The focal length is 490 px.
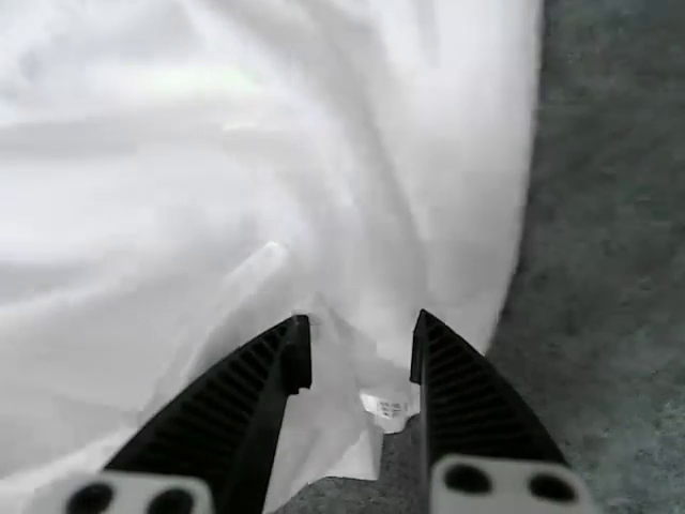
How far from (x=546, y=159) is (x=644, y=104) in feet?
0.10

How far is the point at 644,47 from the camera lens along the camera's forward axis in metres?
0.14

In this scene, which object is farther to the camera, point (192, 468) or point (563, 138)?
point (563, 138)

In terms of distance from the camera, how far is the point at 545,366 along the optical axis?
18.7 centimetres

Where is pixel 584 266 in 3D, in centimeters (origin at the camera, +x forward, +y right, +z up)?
(16.7, 8.7, -0.5)

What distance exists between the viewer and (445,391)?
0.320 feet

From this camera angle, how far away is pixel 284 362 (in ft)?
0.39

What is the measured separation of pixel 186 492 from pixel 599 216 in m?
0.15

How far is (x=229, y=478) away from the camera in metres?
0.08

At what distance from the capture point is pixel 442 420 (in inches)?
3.51

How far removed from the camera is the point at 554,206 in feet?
0.52

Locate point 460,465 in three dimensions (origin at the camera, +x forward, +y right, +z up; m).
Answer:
(0.077, 0.021, -0.034)

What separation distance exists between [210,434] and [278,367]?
1.12 inches

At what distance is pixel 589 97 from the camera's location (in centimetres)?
14.4

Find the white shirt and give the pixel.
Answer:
(214, 162)

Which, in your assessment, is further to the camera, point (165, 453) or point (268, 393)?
point (268, 393)

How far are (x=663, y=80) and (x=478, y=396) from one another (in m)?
0.11

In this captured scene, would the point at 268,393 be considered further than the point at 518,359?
No
